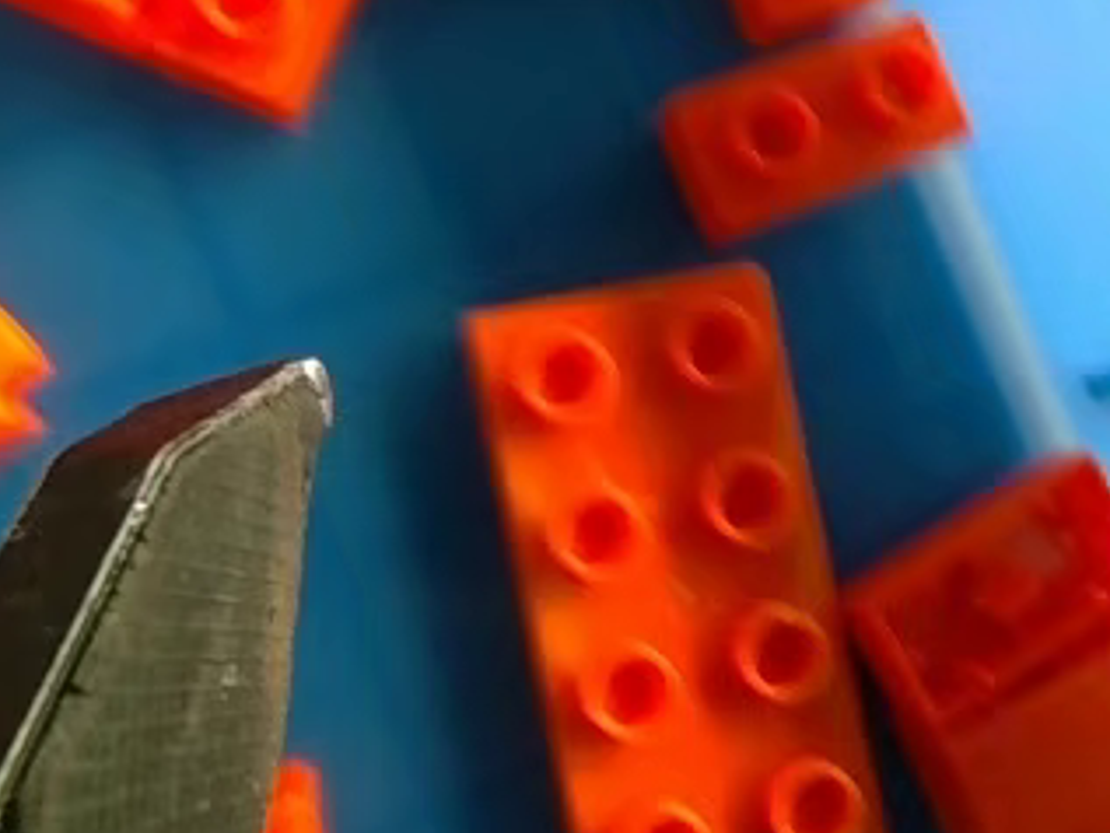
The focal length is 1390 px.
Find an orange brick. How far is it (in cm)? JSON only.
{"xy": [663, 526], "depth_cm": 13.6}
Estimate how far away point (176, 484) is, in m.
0.074
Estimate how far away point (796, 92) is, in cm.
14.5
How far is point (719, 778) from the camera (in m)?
0.133
